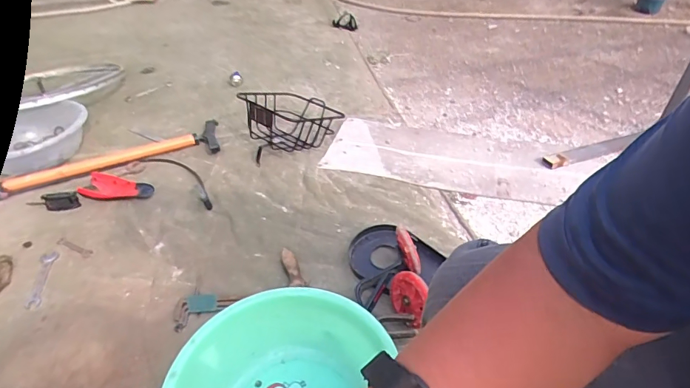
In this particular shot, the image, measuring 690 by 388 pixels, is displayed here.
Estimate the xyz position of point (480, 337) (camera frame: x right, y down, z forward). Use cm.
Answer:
(8.1, 8.5, 25.7)

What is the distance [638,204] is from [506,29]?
177.5cm

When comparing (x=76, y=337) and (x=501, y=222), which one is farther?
(x=501, y=222)

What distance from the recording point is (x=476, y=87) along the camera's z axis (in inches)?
62.03

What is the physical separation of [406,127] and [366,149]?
190 millimetres

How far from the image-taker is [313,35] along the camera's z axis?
2.178m

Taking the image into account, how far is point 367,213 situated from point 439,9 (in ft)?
4.895

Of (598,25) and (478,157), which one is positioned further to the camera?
(598,25)

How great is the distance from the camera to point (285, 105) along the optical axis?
1539 millimetres

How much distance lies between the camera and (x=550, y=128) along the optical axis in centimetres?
135.2

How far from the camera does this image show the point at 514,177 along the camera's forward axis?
1188 mm

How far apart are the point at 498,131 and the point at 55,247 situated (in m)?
1.275

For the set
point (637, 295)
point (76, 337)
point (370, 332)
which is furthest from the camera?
point (76, 337)

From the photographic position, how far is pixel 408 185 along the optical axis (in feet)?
3.965

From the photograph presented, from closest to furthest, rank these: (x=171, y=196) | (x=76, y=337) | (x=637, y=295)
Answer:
(x=637, y=295) → (x=76, y=337) → (x=171, y=196)

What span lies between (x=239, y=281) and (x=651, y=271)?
2.791ft

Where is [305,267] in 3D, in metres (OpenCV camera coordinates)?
(-0.093, 0.175, 1.026)

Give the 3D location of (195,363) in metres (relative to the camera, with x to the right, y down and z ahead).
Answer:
(-0.242, 0.274, 0.702)

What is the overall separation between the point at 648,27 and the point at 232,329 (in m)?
1.912

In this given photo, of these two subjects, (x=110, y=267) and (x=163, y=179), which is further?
(x=163, y=179)

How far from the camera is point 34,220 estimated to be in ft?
3.707

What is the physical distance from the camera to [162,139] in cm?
146.2

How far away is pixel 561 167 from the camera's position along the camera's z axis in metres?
1.196
